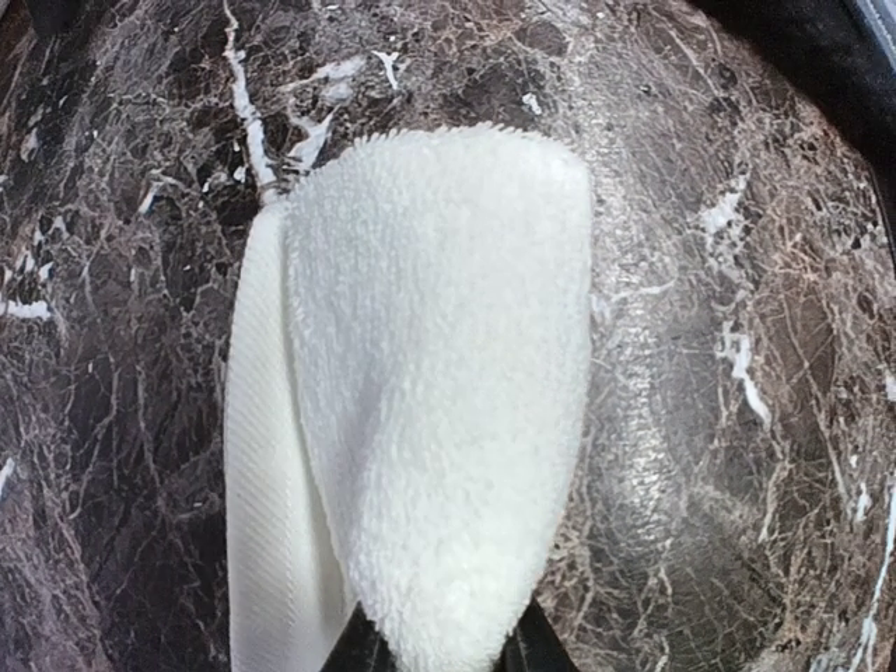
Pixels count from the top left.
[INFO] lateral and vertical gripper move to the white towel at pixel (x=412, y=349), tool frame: 0.006m left, then 0.054m up
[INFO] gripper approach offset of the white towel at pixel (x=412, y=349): 0.006m
